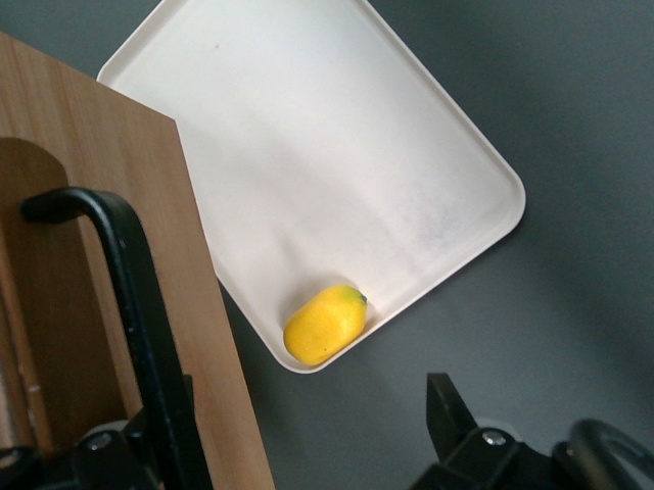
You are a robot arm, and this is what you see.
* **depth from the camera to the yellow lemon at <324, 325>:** 32.2 cm
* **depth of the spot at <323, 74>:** 35.9 cm
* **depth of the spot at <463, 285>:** 33.9 cm
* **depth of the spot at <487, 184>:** 32.9 cm
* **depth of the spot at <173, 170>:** 22.8 cm
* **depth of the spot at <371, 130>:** 35.0 cm
